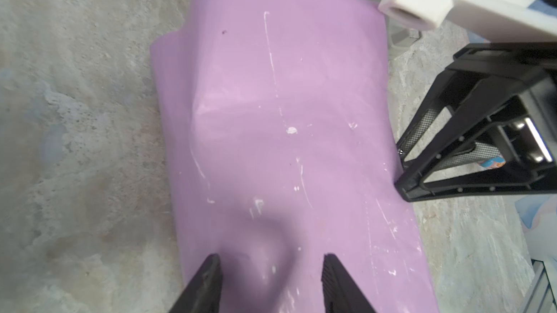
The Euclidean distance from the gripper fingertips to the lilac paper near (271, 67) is 83 mm.
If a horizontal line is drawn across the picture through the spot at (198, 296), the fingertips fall above it.
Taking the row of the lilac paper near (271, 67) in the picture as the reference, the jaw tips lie below it.
